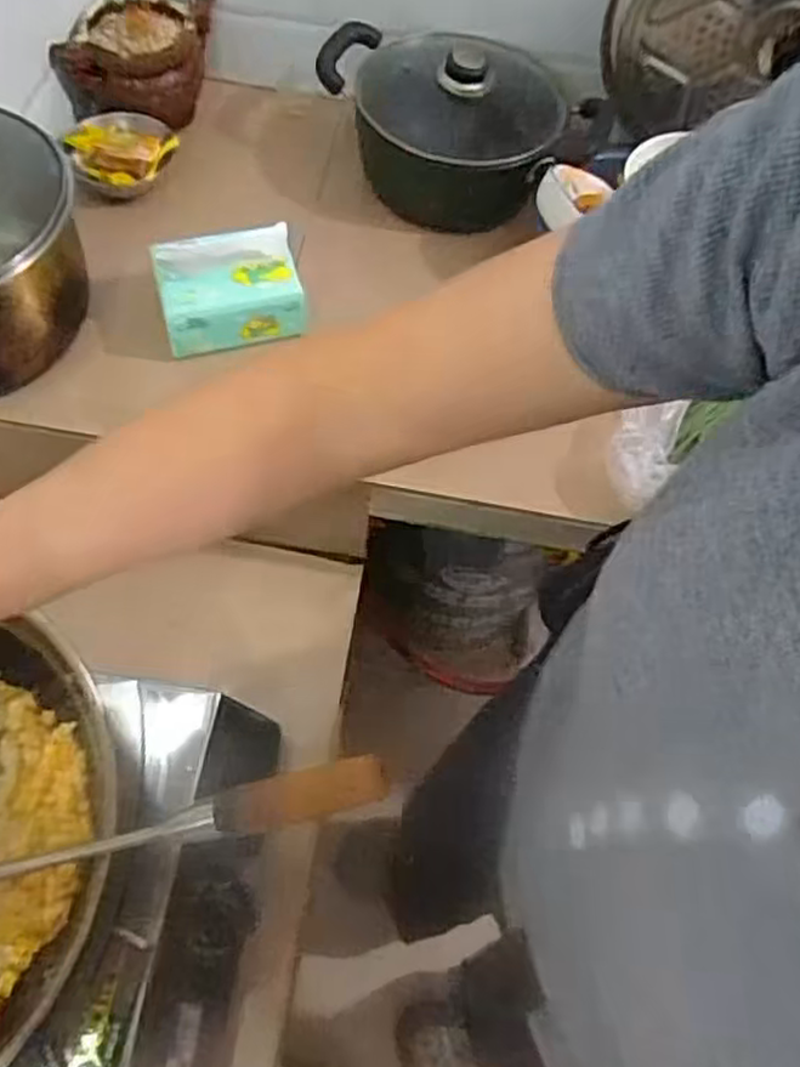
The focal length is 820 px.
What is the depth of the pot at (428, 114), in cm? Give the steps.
Endpoints: (323, 89), (564, 89)
Real span ~ 24.0 cm
Span in the image = 564 - 323 = 241 px
Depth = focal length * real span / span in the image = 820 * 24.0 / 241 = 81.7 cm
